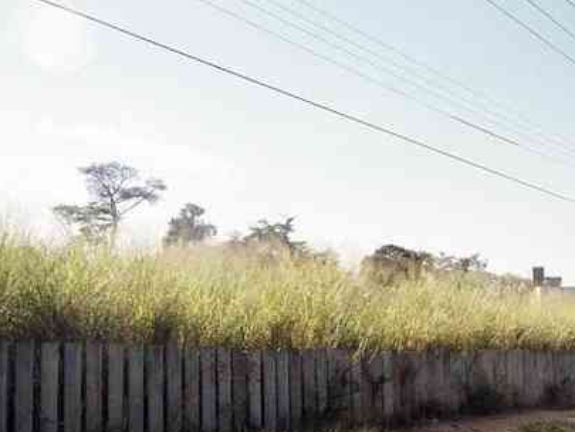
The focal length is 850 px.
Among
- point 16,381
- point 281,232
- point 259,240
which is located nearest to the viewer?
point 16,381

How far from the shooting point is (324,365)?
525 inches

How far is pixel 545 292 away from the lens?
28155mm

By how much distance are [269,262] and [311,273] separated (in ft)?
2.68

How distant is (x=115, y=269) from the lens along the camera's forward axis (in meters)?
11.1

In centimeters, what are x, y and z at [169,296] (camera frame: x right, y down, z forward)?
(-156, 106, 1126)

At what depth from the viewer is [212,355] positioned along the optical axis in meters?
11.1

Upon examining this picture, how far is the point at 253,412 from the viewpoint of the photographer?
11.7m

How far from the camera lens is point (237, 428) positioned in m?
11.3

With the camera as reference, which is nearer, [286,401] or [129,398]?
[129,398]

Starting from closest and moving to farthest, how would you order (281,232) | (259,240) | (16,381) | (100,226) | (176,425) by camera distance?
(16,381) < (176,425) < (100,226) < (259,240) < (281,232)

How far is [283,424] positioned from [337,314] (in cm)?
253

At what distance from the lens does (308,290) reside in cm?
1419

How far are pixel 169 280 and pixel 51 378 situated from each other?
2875 mm

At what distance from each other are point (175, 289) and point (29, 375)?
298 centimetres

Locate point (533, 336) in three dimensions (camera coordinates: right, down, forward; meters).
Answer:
(6.42, 3.14, 22.05)

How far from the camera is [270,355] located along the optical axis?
39.9 ft

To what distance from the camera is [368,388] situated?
14220mm

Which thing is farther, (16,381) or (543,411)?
(543,411)

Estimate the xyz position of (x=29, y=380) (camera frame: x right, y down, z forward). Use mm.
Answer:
(-2663, 1692, 8802)

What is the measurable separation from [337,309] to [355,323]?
448 millimetres

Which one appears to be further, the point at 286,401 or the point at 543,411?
the point at 543,411

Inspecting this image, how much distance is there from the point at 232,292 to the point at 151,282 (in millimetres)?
1927
